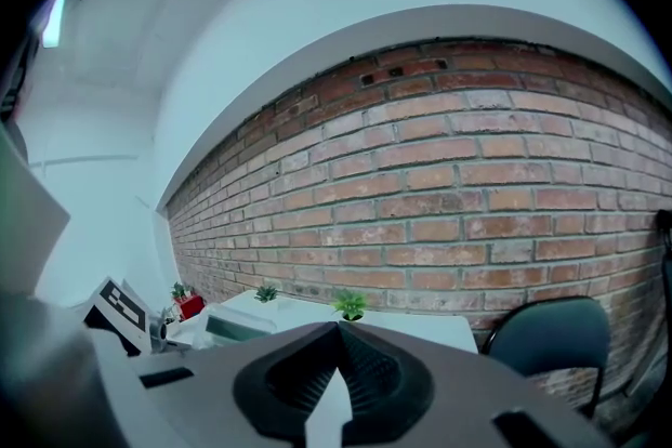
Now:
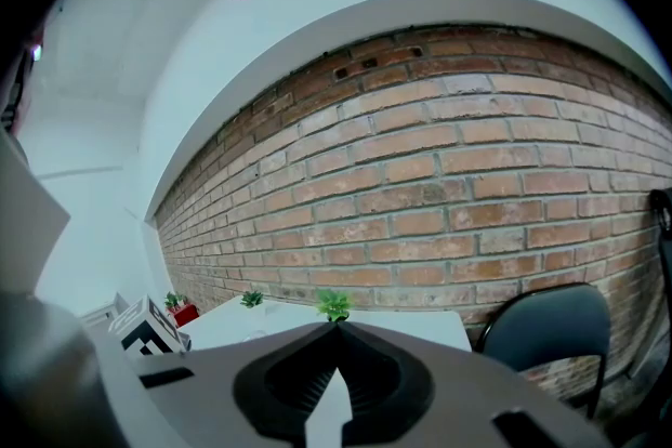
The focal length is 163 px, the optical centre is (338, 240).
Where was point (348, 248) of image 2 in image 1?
[366, 250]
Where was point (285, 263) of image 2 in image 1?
[300, 261]
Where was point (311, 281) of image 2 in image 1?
[325, 280]
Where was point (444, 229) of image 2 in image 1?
[458, 238]
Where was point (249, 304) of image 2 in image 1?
[263, 299]
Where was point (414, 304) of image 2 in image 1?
[425, 308]
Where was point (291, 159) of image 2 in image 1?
[314, 160]
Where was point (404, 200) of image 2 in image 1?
[423, 207]
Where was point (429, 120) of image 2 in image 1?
[450, 132]
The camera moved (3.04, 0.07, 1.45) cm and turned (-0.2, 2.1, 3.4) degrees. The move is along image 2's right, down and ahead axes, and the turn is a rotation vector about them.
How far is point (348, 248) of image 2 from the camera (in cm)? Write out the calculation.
Same point in image 1: (366, 250)
Lens distortion: small
Without the rotation = (366, 250) rotated by (0.2, -2.1, -3.4) degrees = (360, 248)
Disparity in x = 360 − 348 = 12 px
Pixels from centre = 360 − 338 = 22 px
Depth = (focal length × move right − pixels from centre × move ahead) / disparity = (163 × 3.04 − 22 × 1.45) / 12 = (495.52 − 31.9) / 12 = 463.62 / 12 = 38.6 cm
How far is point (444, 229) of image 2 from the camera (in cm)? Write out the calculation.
Same point in image 1: (458, 238)
Lens distortion: too large to triangulate
Depth ≈ 30.2 cm
